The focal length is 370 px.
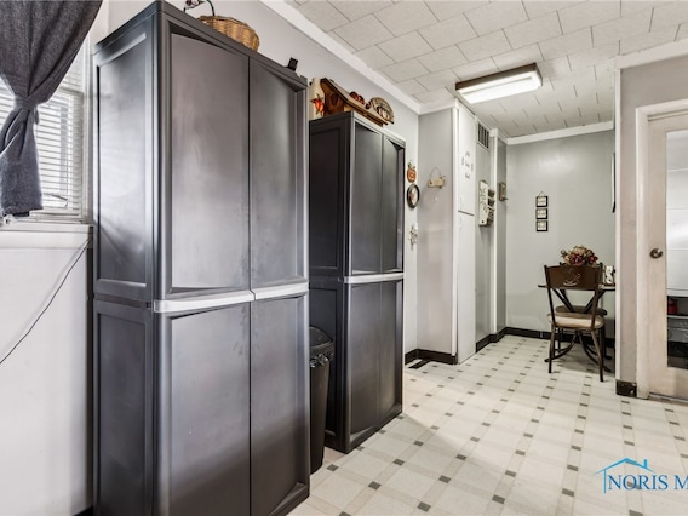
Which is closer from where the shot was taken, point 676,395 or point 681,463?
point 681,463

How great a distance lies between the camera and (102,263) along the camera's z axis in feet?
5.21

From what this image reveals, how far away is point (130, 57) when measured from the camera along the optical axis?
57.7 inches

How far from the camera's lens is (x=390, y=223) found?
288 cm

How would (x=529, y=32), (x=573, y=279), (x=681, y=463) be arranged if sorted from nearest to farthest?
(x=681, y=463) < (x=529, y=32) < (x=573, y=279)

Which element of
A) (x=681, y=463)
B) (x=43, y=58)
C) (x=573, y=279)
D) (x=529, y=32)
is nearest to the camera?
(x=43, y=58)

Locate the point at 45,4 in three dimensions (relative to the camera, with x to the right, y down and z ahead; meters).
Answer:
(-1.12, -0.95, 1.38)

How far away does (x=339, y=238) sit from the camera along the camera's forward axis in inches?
94.5

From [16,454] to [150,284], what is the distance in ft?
3.03

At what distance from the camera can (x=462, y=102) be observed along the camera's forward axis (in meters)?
4.40

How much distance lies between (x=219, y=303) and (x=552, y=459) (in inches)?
90.4

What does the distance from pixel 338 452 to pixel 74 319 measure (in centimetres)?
174

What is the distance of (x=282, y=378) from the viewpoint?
5.96 feet

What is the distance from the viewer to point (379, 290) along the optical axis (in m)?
2.71

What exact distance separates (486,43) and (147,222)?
3.13 m

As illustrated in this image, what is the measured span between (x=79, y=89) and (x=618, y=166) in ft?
13.6

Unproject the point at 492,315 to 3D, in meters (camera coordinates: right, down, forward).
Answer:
(2.18, 0.85, 5.42)

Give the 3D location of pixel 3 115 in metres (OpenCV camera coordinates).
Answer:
(-1.37, -0.57, 1.48)

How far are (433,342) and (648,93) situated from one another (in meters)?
3.19

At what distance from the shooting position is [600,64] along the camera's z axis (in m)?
3.52

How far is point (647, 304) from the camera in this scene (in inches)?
132

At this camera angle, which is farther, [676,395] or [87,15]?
[676,395]

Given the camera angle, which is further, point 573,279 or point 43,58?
point 573,279
